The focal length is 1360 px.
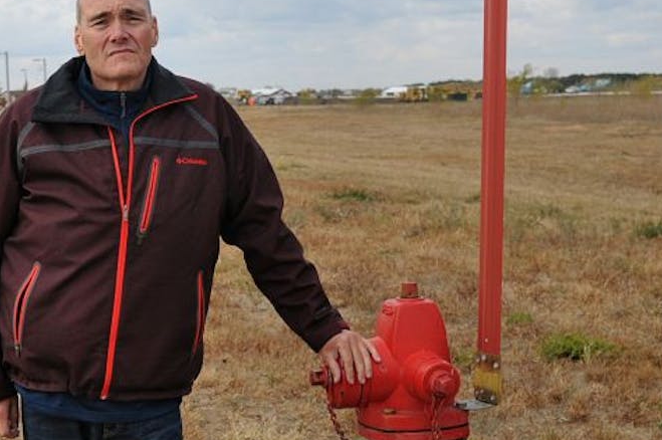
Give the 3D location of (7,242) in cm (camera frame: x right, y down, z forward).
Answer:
(-84, 6, 349)

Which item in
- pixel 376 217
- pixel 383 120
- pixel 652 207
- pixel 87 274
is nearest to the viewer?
pixel 87 274

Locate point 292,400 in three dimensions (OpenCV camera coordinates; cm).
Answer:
(-21, 99, 744)

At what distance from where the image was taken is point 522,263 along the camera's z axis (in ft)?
40.5

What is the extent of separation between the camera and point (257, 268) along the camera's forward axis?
377cm

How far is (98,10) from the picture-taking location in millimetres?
3388

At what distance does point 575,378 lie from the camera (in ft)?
26.1

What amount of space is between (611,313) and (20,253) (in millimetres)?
6998

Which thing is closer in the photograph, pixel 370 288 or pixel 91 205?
pixel 91 205

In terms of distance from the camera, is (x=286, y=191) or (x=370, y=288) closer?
(x=370, y=288)

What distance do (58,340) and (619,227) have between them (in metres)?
12.5

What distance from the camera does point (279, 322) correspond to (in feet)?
32.1

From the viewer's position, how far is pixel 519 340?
9002 mm

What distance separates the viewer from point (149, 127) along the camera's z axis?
3.40m

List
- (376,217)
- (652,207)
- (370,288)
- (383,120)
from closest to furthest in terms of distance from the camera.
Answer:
(370,288) < (376,217) < (652,207) < (383,120)

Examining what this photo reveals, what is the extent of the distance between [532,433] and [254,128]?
177 ft

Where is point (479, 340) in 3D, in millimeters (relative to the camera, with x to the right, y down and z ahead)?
(413, 336, 3844)

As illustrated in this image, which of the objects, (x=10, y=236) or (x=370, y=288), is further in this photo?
(x=370, y=288)

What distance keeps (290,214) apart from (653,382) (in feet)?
31.6

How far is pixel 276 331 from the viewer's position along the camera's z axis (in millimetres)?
9399

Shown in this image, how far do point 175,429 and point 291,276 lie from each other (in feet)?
1.84

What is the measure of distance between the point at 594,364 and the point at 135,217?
5241 millimetres

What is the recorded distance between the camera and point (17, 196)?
3.46 metres
